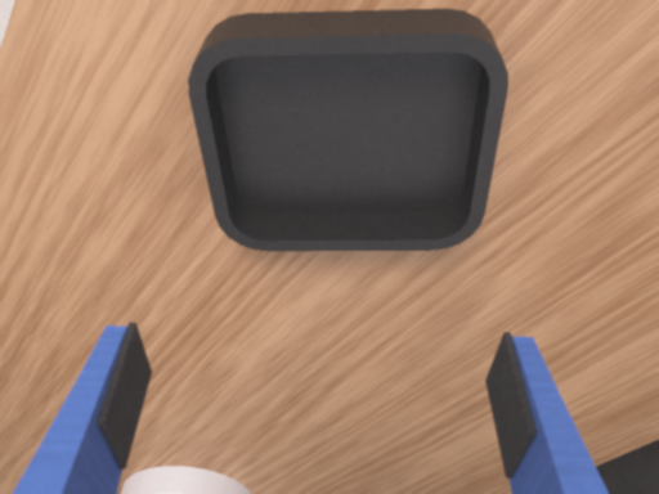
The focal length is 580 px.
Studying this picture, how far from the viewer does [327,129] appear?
7.79 inches

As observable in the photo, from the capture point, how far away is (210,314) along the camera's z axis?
26.9 centimetres

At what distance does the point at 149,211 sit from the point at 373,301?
0.103 meters

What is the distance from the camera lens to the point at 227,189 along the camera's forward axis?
20.1 centimetres

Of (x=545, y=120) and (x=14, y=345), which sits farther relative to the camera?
(x=14, y=345)

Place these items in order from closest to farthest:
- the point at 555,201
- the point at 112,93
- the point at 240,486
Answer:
the point at 112,93 < the point at 555,201 < the point at 240,486

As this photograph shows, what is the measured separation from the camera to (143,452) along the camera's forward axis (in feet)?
1.174

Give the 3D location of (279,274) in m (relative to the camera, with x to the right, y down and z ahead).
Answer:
(-0.021, 0.012, 0.250)

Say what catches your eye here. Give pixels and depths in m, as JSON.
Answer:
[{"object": "tray", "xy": [349, 128], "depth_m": 0.197}]

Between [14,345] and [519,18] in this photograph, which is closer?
[519,18]

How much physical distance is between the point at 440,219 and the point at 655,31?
3.51 inches

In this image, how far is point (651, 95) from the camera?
0.189m

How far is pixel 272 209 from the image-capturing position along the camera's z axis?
0.222 metres

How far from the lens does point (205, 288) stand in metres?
0.257

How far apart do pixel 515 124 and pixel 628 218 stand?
0.215ft

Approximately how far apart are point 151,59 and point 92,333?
5.96 inches

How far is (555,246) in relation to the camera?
234mm

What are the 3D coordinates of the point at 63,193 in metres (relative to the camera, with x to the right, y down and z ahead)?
(-0.103, -0.021, 0.224)
